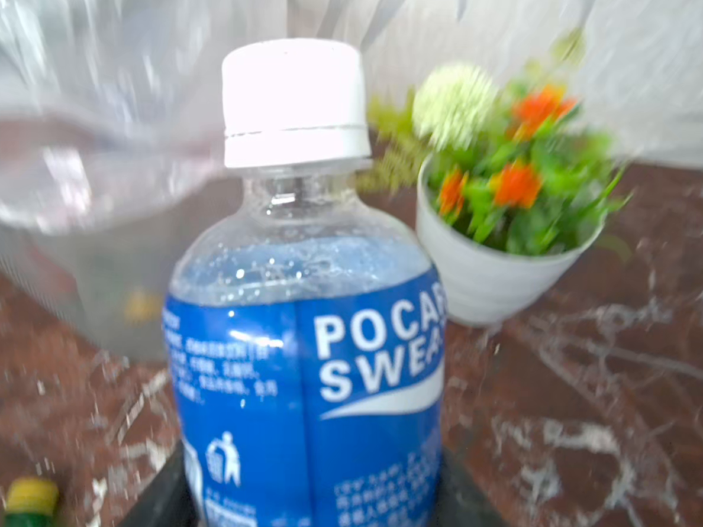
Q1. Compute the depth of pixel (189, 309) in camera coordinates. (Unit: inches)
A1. roughly 2.8 inches

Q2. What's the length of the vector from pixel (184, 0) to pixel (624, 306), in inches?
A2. roughly 16.5 inches

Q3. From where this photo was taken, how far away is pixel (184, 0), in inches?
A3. roughly 5.9 inches

